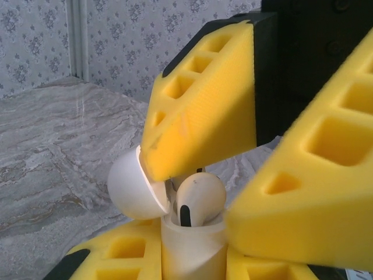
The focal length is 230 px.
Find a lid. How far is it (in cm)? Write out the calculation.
Location: (131, 186)
Edge pixels: (116, 160), (156, 217)
Span in pixels = √((156 - 116)² + (217 - 160)²) = 70 px
True span ≈ 2.0 cm
Distance from the camera = focal length · true span / span in pixels = 230 · 2.0 / 70 = 6.6 cm
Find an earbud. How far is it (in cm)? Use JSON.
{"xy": [200, 195], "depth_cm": 6.8}
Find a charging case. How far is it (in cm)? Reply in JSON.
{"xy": [187, 247], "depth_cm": 6.1}
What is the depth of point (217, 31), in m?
0.09
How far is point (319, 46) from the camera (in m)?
0.09
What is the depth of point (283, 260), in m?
0.05
